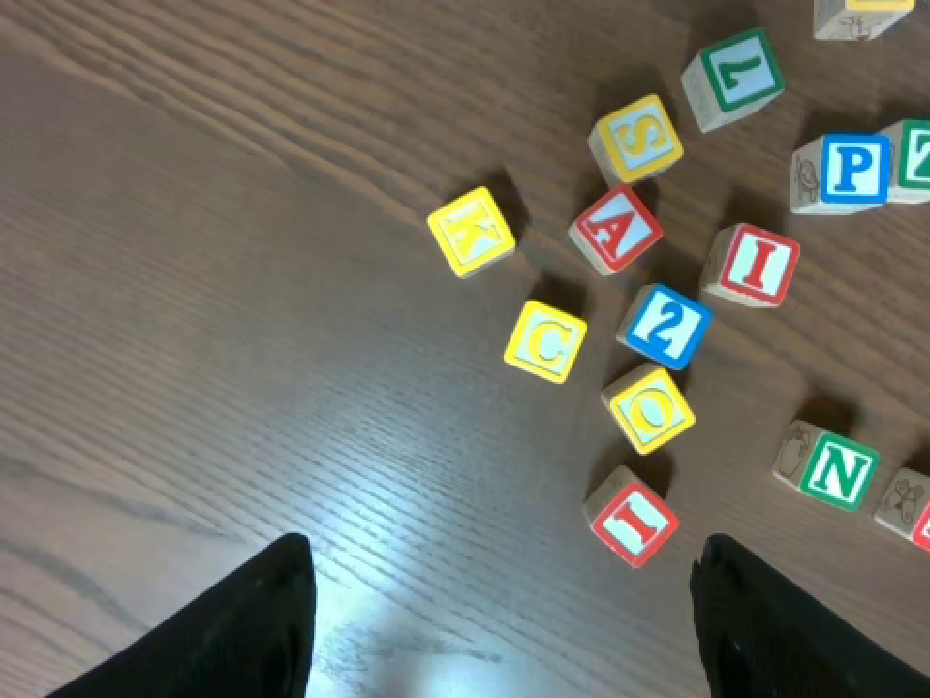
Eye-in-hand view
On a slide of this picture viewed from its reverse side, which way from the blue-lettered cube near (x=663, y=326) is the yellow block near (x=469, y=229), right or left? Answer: right
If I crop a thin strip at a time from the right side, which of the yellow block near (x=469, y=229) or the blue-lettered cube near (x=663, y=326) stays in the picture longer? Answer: the yellow block
